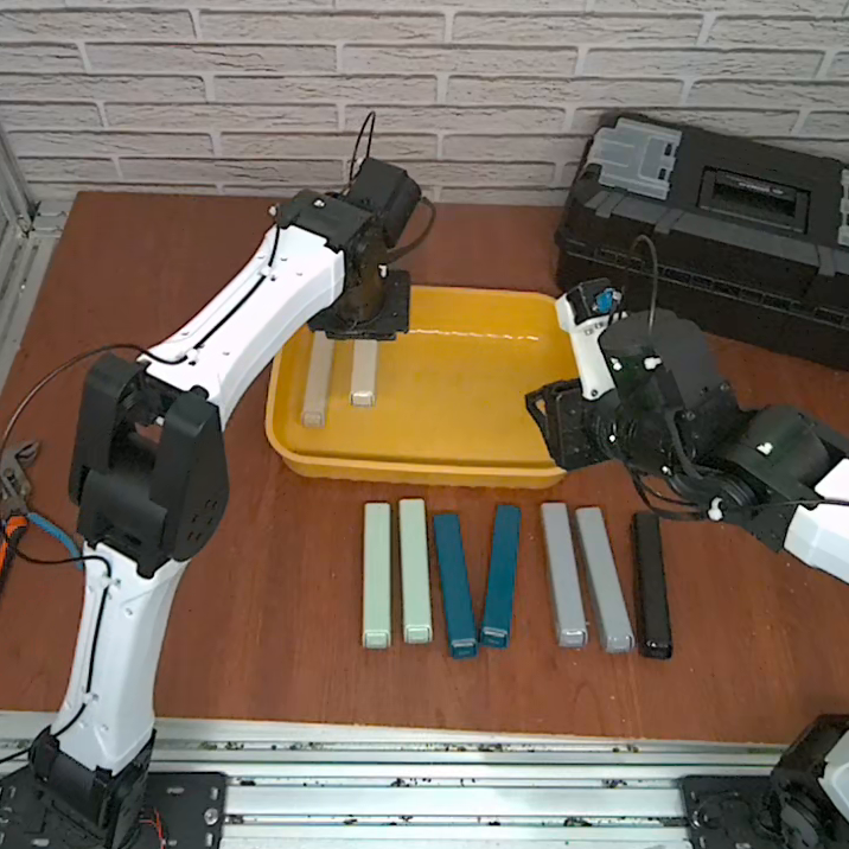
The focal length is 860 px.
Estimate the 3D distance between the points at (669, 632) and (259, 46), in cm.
81.3
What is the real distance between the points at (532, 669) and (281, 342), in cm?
45.4
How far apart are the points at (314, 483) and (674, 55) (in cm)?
68.6
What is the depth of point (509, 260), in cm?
117.4
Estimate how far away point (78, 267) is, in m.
1.18
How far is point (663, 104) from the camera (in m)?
1.14
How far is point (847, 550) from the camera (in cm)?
50.0
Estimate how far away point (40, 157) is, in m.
1.21
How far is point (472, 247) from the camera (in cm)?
119.1
